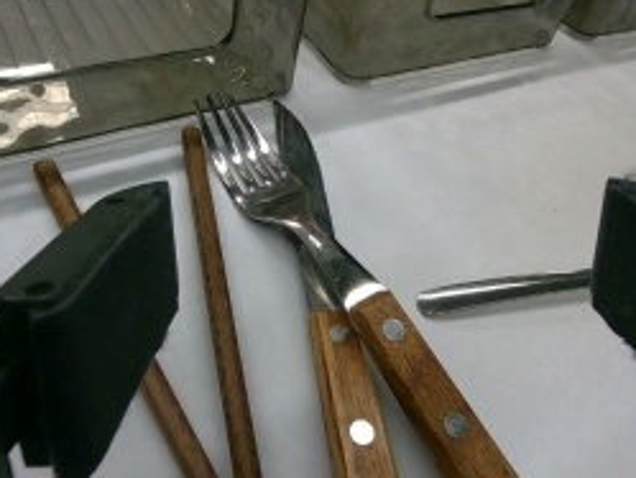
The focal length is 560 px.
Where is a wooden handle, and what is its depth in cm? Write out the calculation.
Pixel: (468, 456)
Endpoints: (403, 411), (450, 379)
Size in the image = √((450 - 403)² + (411 - 379)²) = 57 px
True size ≈ 1.4 cm
Depth = focal length × true size / size in the image = 560 × 1.4 / 57 = 13.8 cm
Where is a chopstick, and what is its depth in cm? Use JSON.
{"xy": [167, 410], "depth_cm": 13.6}
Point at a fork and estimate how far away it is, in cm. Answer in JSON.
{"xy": [269, 192], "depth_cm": 19.7}
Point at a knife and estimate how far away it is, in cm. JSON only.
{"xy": [358, 446], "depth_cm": 13.1}
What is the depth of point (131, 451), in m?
0.13
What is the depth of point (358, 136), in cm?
23.4
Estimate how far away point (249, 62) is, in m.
0.21
